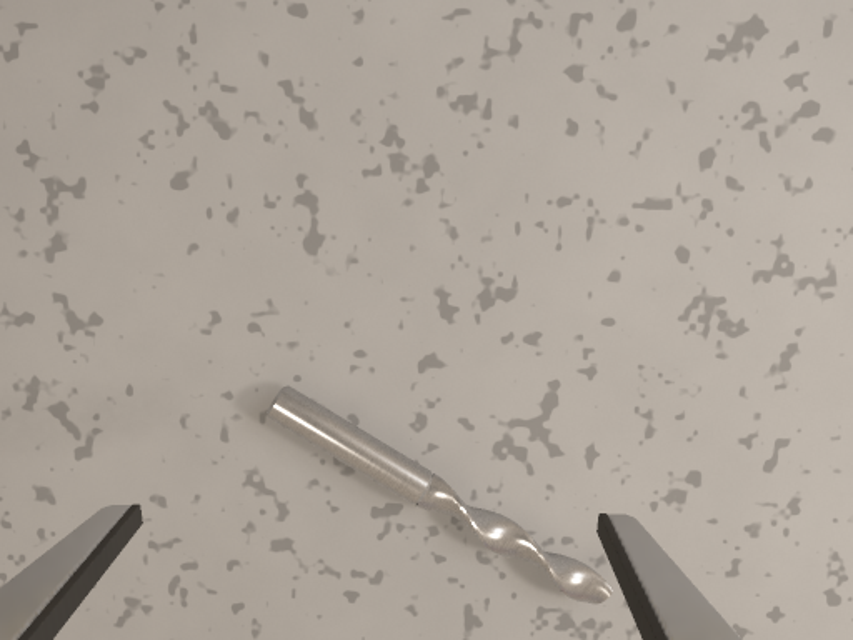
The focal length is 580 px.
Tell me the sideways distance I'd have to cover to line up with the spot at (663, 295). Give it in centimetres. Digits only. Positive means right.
8.3

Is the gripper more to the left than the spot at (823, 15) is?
Yes.

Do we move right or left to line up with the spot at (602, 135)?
right

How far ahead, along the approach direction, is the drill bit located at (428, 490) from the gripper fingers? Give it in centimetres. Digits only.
7.3

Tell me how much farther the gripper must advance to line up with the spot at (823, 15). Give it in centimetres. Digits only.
10.4

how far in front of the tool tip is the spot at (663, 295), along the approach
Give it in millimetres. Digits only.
91

